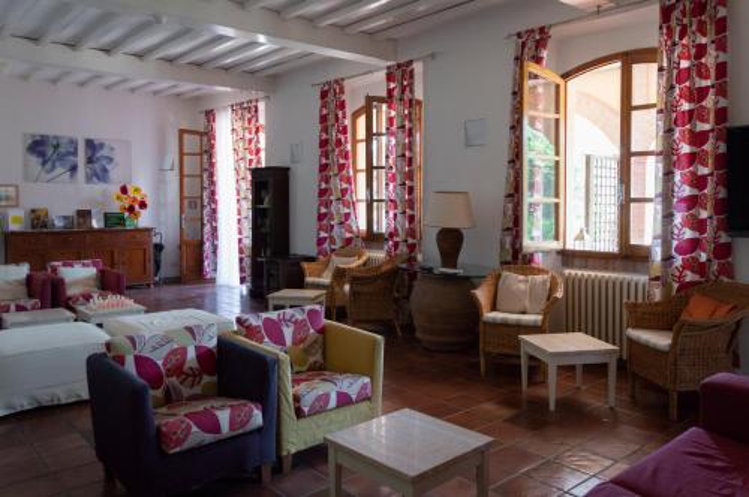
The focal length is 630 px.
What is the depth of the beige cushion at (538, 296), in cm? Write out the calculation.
Endpoints: (539, 274), (537, 314)
Physical size ≈ 31.6 cm
Apparent size = √((539 − 537)² + (314 − 274)²) = 40 px
Distance = focal length × physical size / apparent size = 630 × 31.6 / 40 = 497.7 cm
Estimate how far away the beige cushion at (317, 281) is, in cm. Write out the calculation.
Endpoints: (304, 280), (330, 282)
Physical size ≈ 28.4 cm
Apparent size = √((330 − 304)² + (282 − 280)²) = 26 px
Distance = focal length × physical size / apparent size = 630 × 28.4 / 26 = 688.2 cm
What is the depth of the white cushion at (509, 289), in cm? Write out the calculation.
Endpoints: (511, 272), (511, 313)
Physical size ≈ 33.5 cm
Apparent size = 313 − 272 = 41 px
Distance = focal length × physical size / apparent size = 630 × 33.5 / 41 = 514.8 cm
